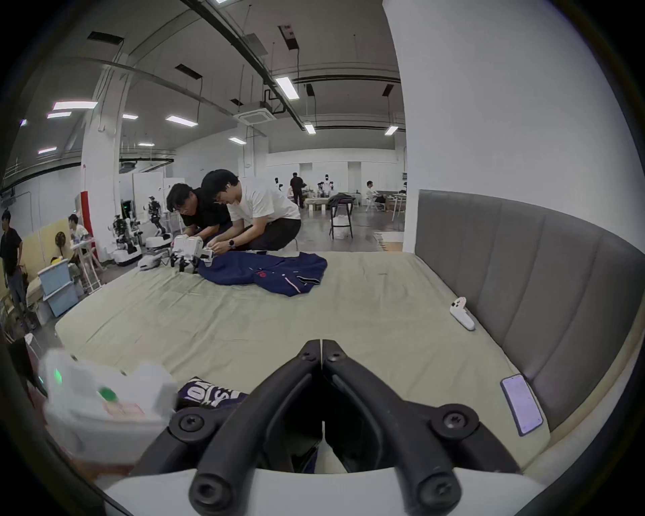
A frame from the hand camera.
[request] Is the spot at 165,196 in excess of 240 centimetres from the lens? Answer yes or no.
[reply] Yes
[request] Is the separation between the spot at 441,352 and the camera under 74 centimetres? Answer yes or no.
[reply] Yes
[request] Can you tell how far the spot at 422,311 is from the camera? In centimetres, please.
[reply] 54.3 centimetres
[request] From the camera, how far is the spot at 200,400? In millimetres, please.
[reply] 253 millimetres
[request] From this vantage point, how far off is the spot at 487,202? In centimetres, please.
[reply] 41.9 centimetres
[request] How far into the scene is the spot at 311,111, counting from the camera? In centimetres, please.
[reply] 721.2 centimetres
